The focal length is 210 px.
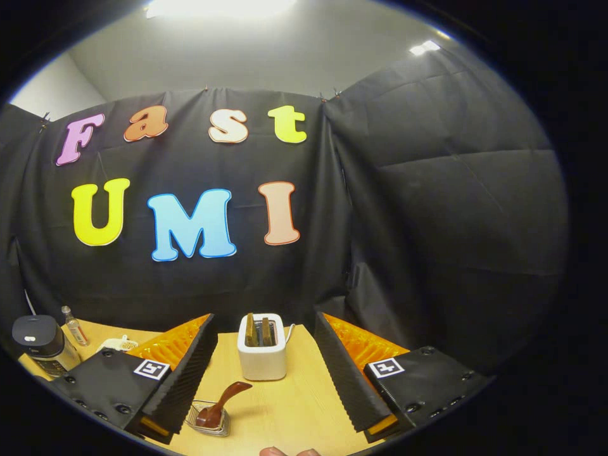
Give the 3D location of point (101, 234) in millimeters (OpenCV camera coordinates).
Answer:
(-851, 21, 543)

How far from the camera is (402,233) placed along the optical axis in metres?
0.750

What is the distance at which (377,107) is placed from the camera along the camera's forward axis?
0.769m

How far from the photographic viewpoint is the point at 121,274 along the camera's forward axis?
1.920 ft

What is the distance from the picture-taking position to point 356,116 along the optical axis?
0.905m

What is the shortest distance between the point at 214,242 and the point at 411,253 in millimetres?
794

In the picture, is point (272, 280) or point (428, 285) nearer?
point (428, 285)

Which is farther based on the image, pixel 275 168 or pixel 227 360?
pixel 275 168

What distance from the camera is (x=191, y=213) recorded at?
745mm

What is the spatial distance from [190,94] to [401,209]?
118.5cm

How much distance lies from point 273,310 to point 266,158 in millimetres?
810

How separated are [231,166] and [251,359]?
2.709ft

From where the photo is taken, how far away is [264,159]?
0.884 m

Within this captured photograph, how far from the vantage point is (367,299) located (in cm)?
85.0

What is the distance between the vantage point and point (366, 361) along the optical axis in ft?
0.259

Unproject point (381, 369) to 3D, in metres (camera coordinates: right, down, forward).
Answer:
(0.038, 0.068, 0.063)

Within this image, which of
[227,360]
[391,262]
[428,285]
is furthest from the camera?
[391,262]
